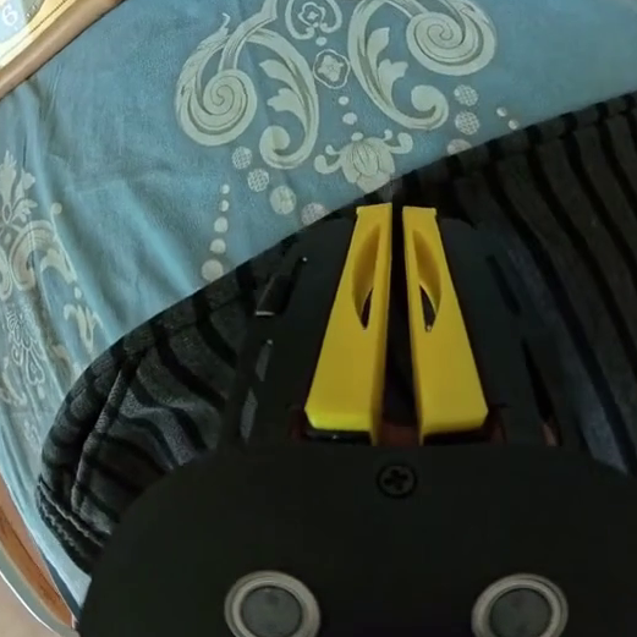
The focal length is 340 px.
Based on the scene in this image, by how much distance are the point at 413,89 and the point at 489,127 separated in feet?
0.214

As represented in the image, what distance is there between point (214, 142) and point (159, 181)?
61 mm

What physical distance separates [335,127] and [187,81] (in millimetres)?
152

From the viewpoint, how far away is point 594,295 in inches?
6.94

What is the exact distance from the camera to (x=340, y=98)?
0.730 ft

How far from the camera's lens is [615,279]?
171mm

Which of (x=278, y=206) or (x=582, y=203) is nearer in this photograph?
(x=582, y=203)

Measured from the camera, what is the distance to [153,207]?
272mm

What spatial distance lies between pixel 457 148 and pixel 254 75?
0.178 meters

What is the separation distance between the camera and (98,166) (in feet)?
0.927

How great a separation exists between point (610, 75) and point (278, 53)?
291mm

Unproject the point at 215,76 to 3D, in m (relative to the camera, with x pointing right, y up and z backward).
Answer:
(-0.100, 0.197, -0.244)

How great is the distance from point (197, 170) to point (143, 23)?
0.201m

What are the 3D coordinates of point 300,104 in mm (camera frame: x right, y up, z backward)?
(-20, 161, -231)

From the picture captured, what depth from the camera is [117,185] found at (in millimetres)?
279

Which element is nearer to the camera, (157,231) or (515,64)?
(515,64)

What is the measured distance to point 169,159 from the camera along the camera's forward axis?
10.37 inches

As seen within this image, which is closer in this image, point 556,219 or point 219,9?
point 556,219

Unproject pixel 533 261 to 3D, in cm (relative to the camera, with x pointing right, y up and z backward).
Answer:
(13.3, 3.1, -18.5)

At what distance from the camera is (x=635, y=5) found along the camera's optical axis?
0.132m

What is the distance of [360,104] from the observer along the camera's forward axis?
220mm
